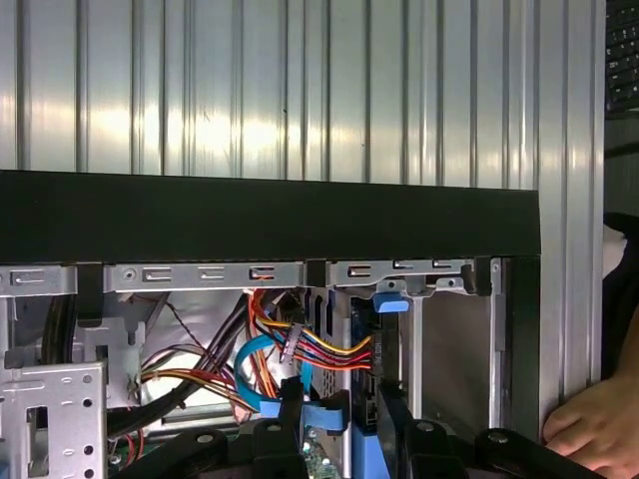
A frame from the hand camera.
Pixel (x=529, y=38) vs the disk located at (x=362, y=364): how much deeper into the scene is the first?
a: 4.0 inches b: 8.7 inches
b
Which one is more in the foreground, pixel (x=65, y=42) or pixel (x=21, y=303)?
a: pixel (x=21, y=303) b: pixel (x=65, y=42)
a
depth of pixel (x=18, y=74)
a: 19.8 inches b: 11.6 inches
b
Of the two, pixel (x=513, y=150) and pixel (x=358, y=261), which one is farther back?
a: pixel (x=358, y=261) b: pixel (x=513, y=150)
b
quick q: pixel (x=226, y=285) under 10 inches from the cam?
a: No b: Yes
b
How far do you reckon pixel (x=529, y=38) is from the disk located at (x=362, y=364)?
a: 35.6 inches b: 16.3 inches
b
